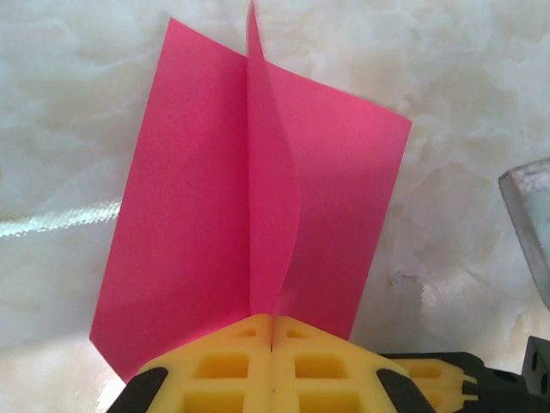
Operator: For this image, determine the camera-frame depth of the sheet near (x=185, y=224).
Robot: roughly 115 millimeters
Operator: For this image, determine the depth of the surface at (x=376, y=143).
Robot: roughly 133 millimeters
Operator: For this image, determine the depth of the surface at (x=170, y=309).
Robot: roughly 117 millimeters
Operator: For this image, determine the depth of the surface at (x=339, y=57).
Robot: roughly 127 millimeters
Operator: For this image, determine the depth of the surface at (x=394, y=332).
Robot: roughly 144 millimeters
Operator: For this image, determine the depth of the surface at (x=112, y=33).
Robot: roughly 105 millimeters
